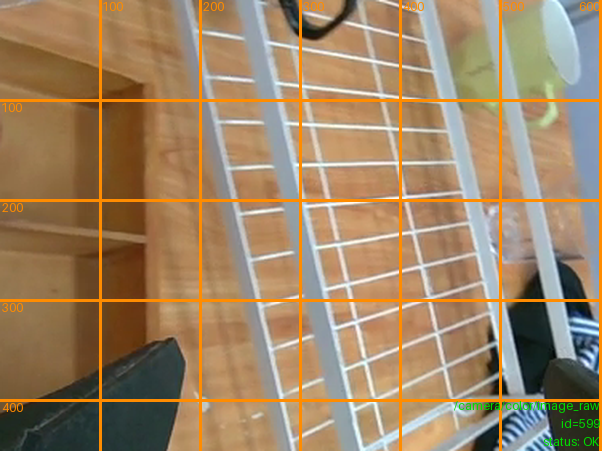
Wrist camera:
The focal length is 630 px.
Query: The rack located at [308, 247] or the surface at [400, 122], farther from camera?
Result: The surface at [400, 122].
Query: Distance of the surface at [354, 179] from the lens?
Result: 50.5 centimetres.
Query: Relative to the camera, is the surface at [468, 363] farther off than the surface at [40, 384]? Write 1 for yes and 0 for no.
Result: 1
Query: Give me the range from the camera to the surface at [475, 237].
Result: 52.4 centimetres.
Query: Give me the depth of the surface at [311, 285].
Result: 30.3 centimetres.
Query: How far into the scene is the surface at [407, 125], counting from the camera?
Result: 57.2 centimetres.
